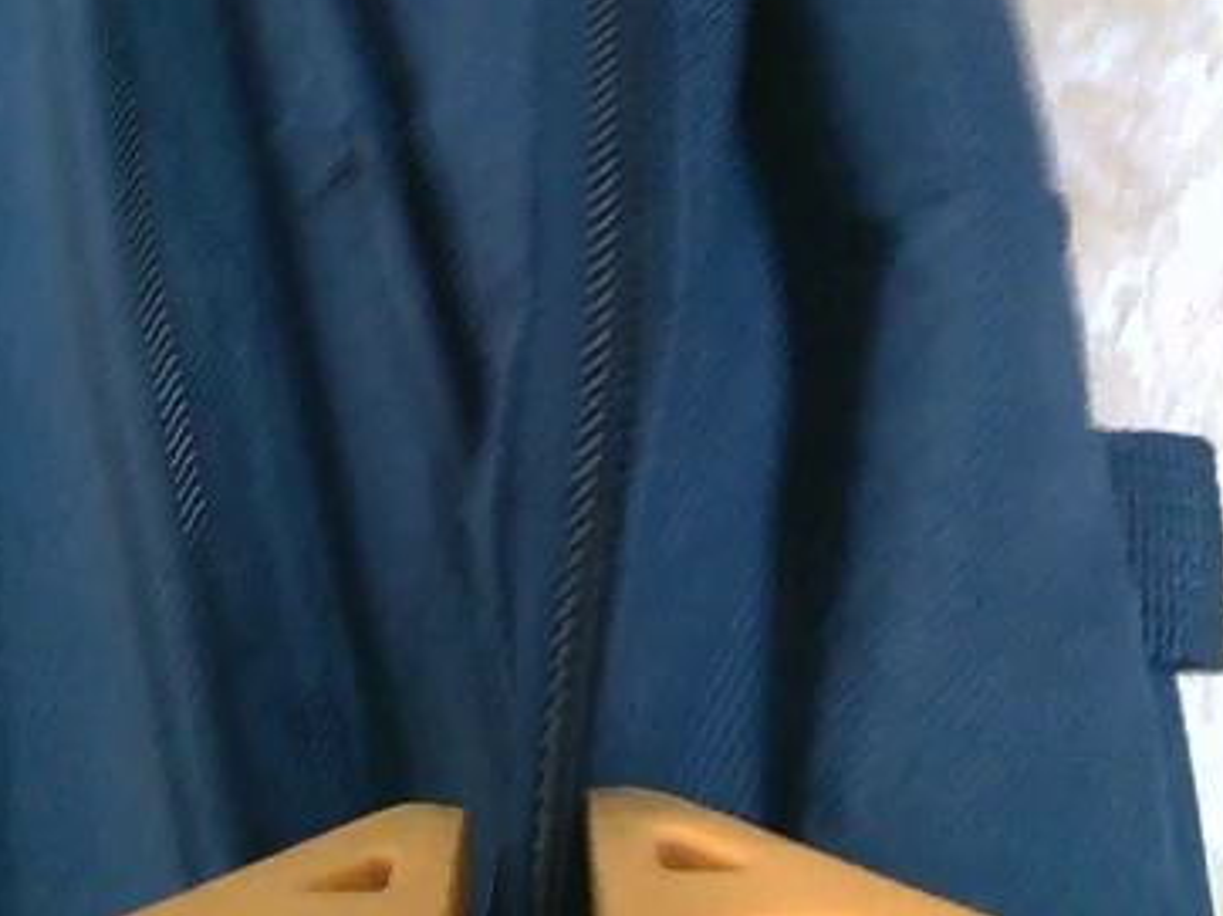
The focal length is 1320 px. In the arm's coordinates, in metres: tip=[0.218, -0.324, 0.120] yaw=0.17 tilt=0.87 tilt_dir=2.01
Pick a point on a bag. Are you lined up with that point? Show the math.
Bag: at (363, 174)
Spot straight below the gripper: (514, 851)
Gap right in the picture ≈ -0.018 m
Gap up in the picture ≈ 0.064 m
Picture right, in the arm's axes = (cos(yaw), sin(yaw)) = (cos(0.17), sin(0.17)) = (0.986, 0.169)
Picture up, in the arm's axes = (-sin(yaw), cos(yaw)) = (-0.169, 0.986)
Move = gap right × picture right + gap up × picture up = -0.018 × (0.986, 0.169) + 0.064 × (-0.169, 0.986) = (-0.029, 0.060) m
Goal = tip + move = (0.218, -0.324) + (-0.029, 0.060) = (0.189, -0.264) m
Distance to move = √((-0.029)² + 0.060²) = 0.067 m
Lined up (within 0.02 m)? 0.067 ≥ 0.02, so no
